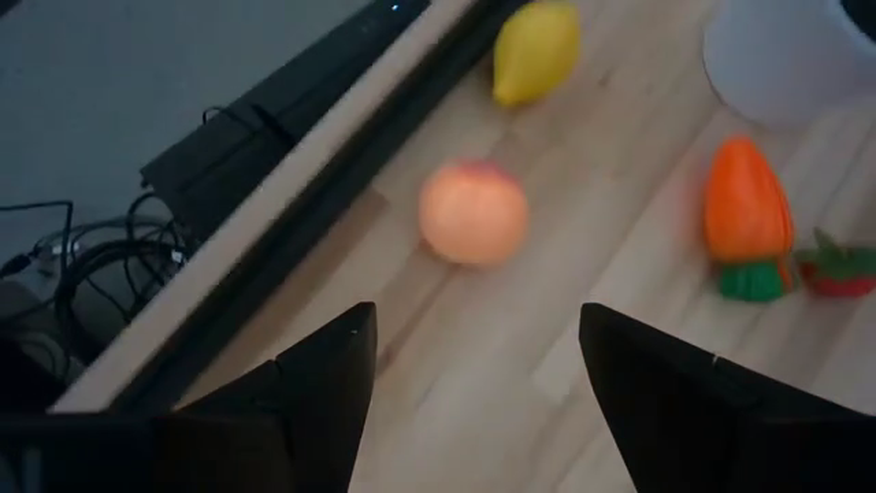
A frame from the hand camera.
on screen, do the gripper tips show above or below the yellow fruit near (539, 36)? Below
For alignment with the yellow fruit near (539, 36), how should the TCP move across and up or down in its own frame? 39 mm to the right / 81 mm up
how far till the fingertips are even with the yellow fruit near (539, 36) 149 mm
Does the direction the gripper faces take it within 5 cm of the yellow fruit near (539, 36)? No
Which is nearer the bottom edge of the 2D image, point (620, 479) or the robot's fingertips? Point (620, 479)
